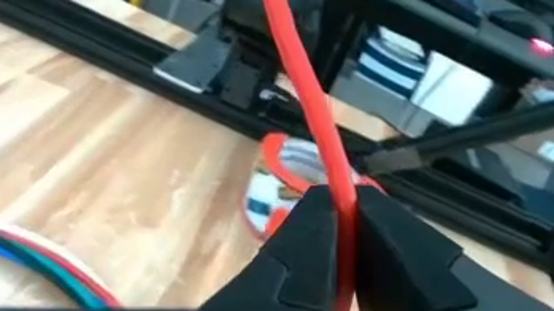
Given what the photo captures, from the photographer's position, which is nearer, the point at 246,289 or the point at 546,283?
the point at 246,289

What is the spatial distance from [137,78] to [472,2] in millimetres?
626

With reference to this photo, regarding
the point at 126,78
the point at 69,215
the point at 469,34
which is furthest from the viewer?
the point at 469,34

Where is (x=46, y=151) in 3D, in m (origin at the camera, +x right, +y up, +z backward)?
(-0.171, 0.003, -0.384)

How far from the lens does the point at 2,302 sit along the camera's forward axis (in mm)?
278

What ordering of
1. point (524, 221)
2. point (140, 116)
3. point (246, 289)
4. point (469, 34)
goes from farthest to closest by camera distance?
point (469, 34)
point (524, 221)
point (140, 116)
point (246, 289)

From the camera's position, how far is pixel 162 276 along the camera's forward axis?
334mm

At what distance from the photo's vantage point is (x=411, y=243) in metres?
0.076

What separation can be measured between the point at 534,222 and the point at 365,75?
2785mm

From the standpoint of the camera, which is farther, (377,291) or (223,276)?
(223,276)

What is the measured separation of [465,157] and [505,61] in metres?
0.289

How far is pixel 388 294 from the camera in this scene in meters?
0.074

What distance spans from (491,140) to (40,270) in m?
0.386

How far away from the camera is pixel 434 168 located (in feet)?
1.871

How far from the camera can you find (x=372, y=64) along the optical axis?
322.2 cm

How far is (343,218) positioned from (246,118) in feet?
1.371

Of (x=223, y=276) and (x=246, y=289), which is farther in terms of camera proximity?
(x=223, y=276)

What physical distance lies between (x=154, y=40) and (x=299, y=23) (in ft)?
0.650

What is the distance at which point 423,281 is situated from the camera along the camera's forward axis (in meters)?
0.065

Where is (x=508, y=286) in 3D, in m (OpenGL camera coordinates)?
(0.029, -0.016, -0.064)

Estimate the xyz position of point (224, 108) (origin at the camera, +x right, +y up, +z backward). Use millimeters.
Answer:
(-51, 46, -503)

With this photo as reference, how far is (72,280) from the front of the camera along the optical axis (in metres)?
0.293

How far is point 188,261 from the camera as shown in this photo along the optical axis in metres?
0.353
